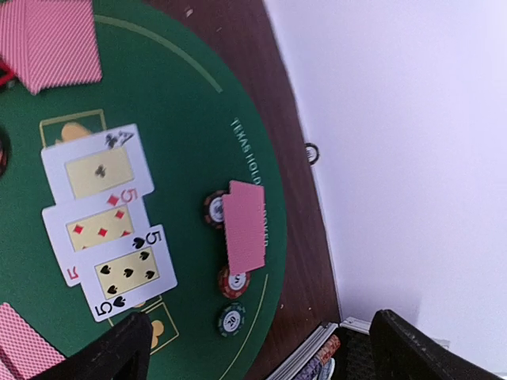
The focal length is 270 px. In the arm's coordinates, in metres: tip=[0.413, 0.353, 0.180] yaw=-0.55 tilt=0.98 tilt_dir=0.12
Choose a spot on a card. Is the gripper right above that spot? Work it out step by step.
Card: pixel (125, 271)
Spot straight below the gripper: (116, 272)
Error right in the image: about 0.008 m
Error up in the image: about 0.002 m
Image right, in the arm's axes = (cos(yaw), sin(yaw)) = (cos(-0.55), sin(-0.55)) = (0.853, -0.523)
Image up, in the arm's axes = (-sin(yaw), cos(yaw)) = (0.523, 0.853)
Move = error right * image right + error up * image up = 0.008 * (0.853, -0.523) + 0.002 * (0.523, 0.853) = (0.008, -0.002) m
New position = tip + move = (0.413, 0.353) + (0.008, -0.002) = (0.421, 0.351) m
Length of the move = sqrt(0.008^2 + (-0.002)^2) = 0.008 m
Lined up (within 0.02 m)? 0.008 < 0.02, so yes
